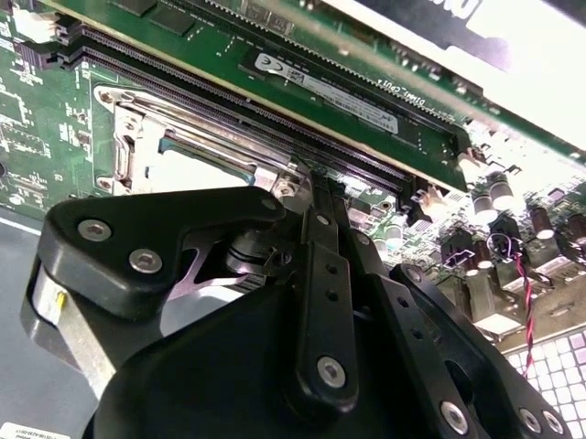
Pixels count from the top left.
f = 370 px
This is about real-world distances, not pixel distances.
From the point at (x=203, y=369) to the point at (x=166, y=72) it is one hundred twelve millimetres.
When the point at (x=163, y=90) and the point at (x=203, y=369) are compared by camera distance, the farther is the point at (x=163, y=90).
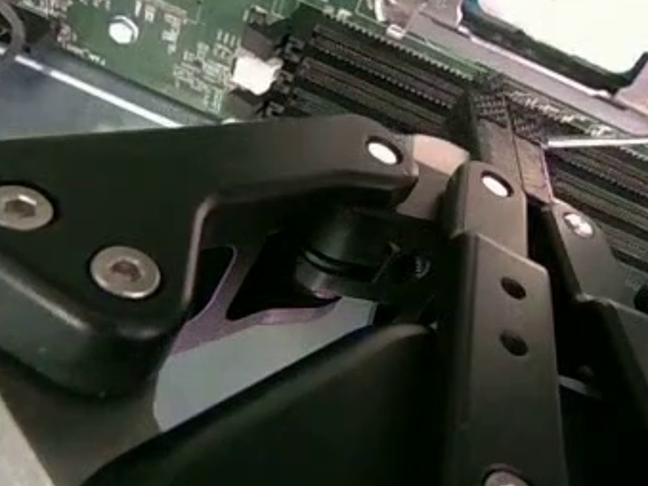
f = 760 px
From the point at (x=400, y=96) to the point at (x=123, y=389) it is one hundred thirty millimetres.
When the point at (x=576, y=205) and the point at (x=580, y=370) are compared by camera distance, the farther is the point at (x=576, y=205).
